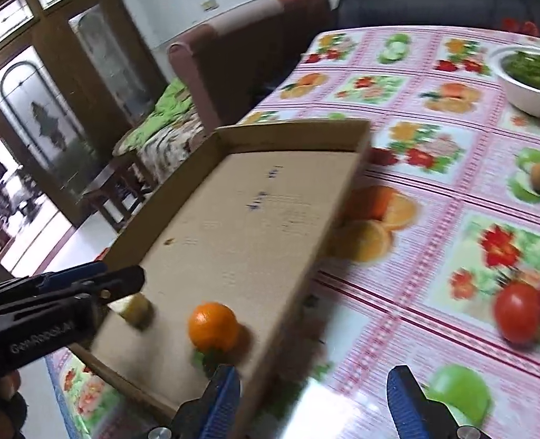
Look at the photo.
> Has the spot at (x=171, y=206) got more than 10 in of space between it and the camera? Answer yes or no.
yes
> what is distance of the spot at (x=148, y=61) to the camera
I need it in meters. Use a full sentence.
The spot at (x=148, y=61) lies at roughly 2.935 m from the camera.
